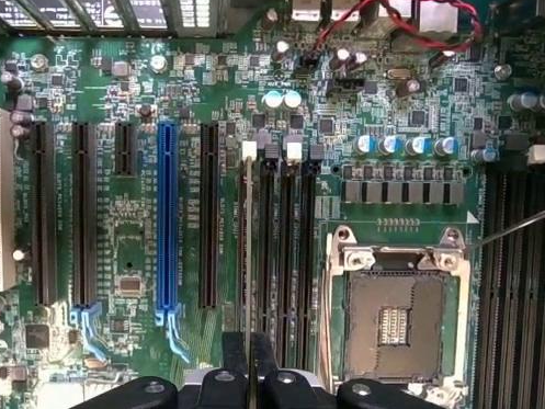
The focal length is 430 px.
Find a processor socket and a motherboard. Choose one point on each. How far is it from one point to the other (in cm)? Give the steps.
Processor socket: pixel (395, 313), depth ≈ 21.8 cm
Motherboard: pixel (135, 121), depth ≈ 21.0 cm
Offset in the image plane ≈ 16.1 cm
Depth offset = 21.8 - 21.0 = 0.8 cm
Total distance = √(offset in the image plane² + depth offset²) = √(16.1² + 0.8²) = 16.1 cm
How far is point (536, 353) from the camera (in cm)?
22.1
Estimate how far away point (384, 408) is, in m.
0.095
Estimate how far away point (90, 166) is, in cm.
20.2
